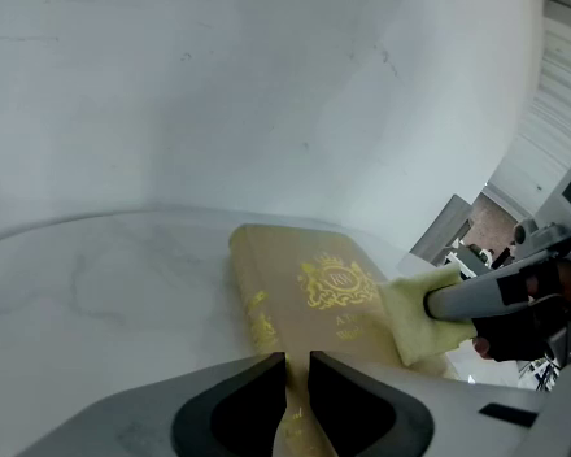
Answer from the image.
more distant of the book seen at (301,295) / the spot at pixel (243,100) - the spot at pixel (243,100)
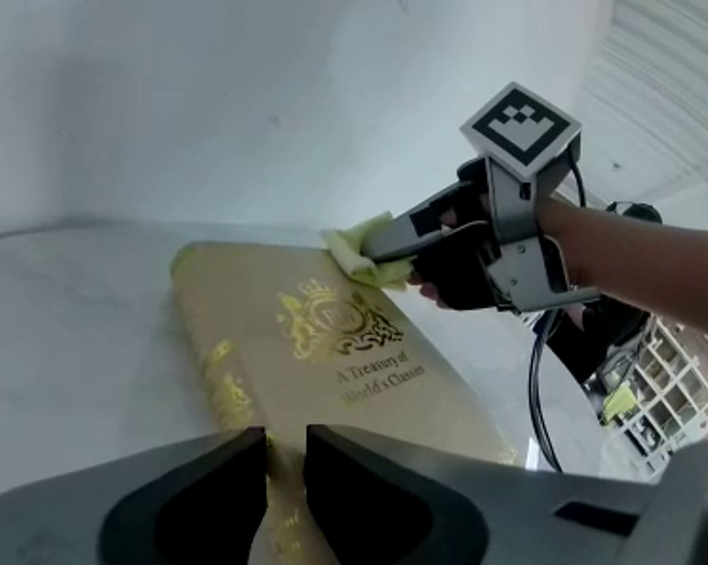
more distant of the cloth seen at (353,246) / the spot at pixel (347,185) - the spot at pixel (347,185)
